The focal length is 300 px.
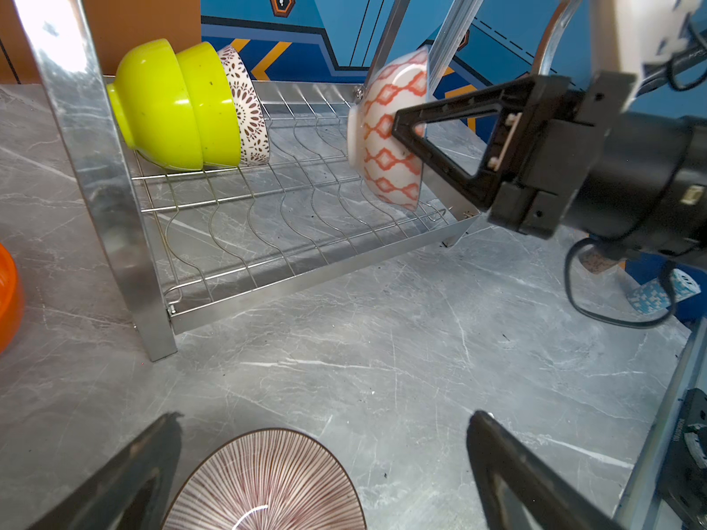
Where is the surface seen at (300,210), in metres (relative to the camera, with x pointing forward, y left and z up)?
(0.377, 0.070, 0.066)

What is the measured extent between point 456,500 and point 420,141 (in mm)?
267

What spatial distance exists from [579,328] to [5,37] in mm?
808

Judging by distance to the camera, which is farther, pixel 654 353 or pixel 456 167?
pixel 654 353

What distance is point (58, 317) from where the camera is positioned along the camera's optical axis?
0.218 metres

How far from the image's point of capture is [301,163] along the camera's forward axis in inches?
16.92

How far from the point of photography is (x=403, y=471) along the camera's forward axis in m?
0.254

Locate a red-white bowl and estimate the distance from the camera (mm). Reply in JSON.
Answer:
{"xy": [389, 133], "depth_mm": 213}

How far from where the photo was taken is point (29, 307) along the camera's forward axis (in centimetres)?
21.4

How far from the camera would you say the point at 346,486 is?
0.604 ft

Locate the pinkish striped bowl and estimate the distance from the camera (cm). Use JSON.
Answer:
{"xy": [269, 482], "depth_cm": 19.8}

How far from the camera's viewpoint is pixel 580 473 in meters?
0.316

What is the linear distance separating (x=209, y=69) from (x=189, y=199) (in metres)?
0.132

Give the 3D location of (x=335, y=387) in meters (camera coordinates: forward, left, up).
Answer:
(0.270, 0.018, -0.104)

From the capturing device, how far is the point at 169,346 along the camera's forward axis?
0.727 ft

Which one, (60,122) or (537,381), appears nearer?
(60,122)

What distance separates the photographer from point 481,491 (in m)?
0.096

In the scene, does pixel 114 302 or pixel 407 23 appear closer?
pixel 114 302

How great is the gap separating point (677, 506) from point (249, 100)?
0.564 meters
